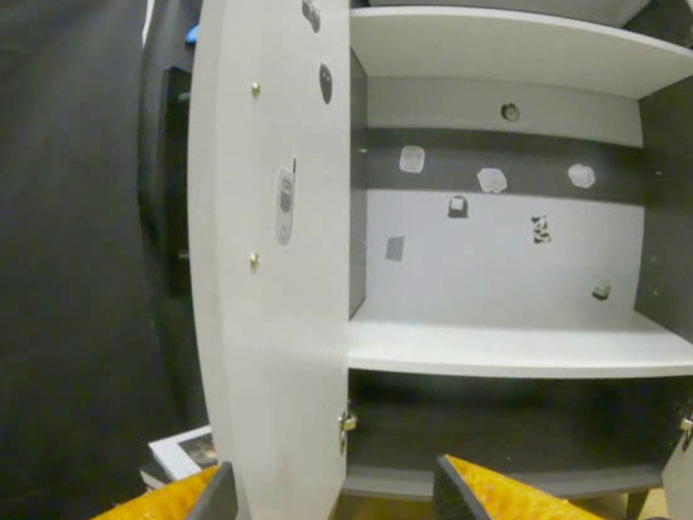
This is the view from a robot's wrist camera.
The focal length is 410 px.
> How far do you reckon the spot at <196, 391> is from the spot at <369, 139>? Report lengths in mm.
approx. 924 mm
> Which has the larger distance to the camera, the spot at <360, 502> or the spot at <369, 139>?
the spot at <369, 139>
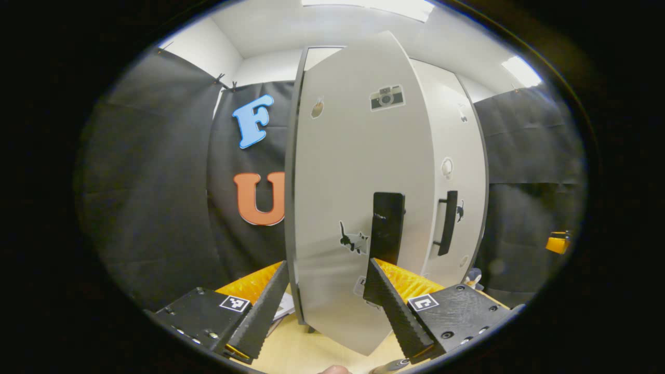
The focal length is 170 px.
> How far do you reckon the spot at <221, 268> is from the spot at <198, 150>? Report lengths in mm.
approx. 772 mm
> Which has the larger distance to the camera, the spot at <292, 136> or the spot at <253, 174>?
the spot at <253, 174>
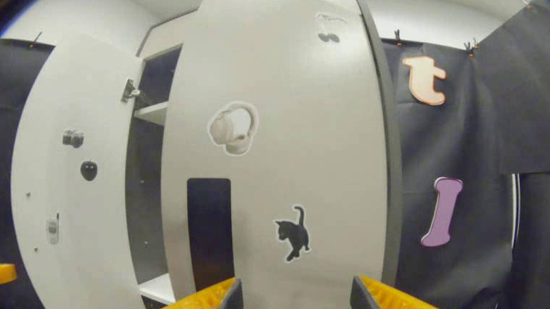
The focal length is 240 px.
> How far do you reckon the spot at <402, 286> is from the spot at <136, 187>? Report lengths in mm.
approx. 998 mm
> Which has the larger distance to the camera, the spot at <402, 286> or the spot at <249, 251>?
the spot at <402, 286>
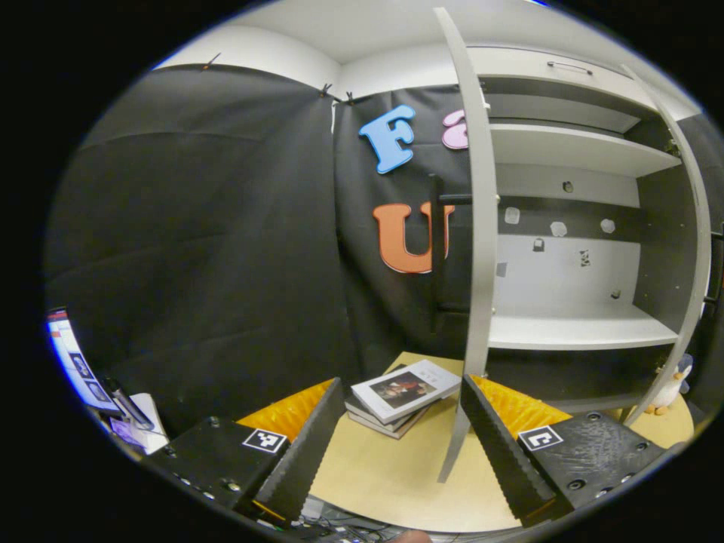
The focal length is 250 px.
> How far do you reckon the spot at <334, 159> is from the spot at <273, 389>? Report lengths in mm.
approx. 1112 mm
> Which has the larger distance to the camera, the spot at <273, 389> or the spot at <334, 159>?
the spot at <334, 159>
